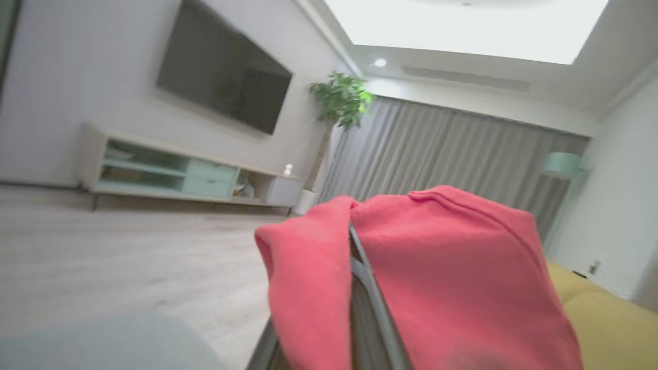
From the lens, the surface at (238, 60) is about 7.2 feet away.
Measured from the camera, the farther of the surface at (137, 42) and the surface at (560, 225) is the surface at (560, 225).
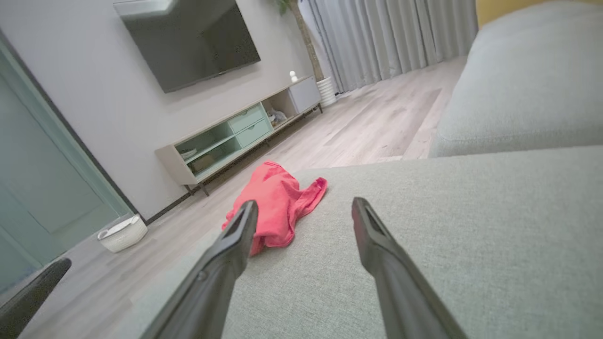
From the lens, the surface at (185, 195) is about 7.2 feet away.
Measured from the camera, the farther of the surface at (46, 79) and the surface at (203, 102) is the surface at (203, 102).
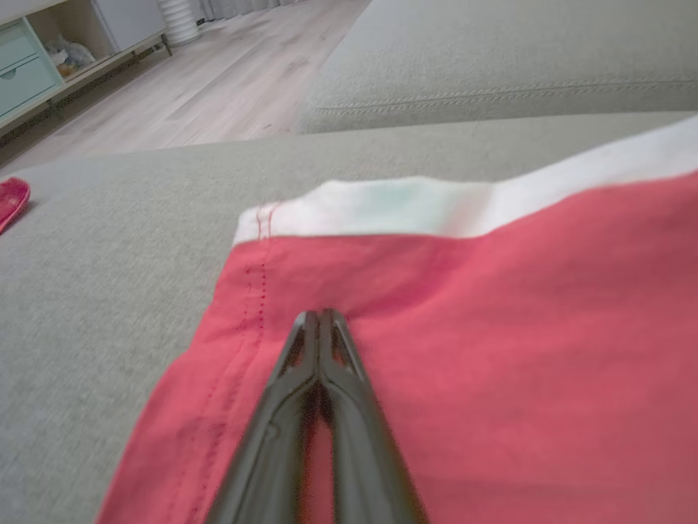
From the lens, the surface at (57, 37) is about 6.7 feet away.
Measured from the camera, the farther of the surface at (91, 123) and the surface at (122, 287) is the surface at (91, 123).
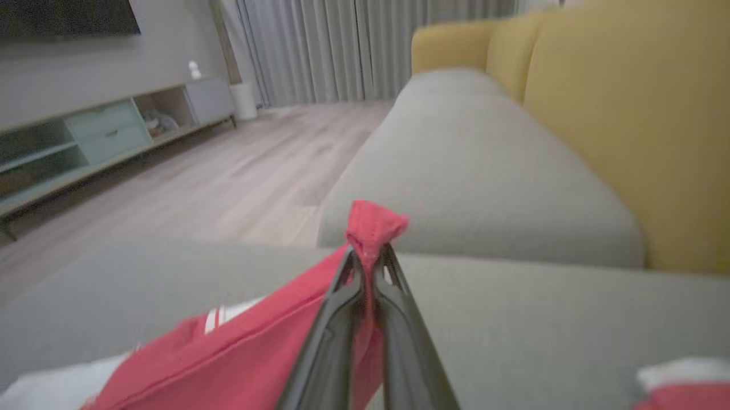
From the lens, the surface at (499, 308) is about 0.9 feet away.
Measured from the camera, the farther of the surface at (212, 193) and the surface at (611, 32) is the surface at (212, 193).
